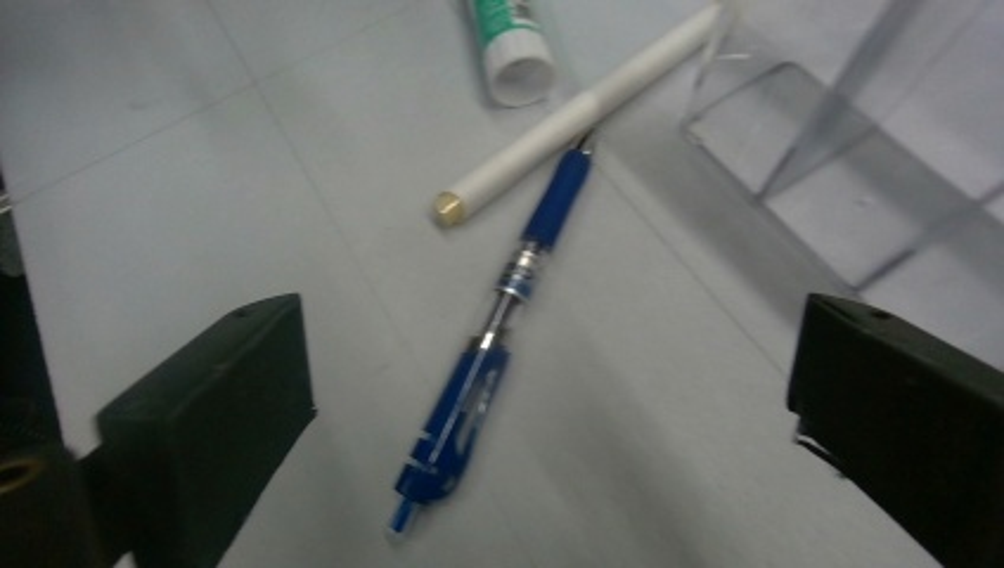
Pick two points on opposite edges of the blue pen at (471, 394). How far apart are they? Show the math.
True size ~ 13.4 cm
Edges: (403, 531), (591, 154)
Apparent size = sqrt((591 - 403)**2 + (531 - 154)**2) = 421 px
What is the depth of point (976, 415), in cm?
6.2
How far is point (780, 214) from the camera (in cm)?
17.5
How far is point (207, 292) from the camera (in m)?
0.182
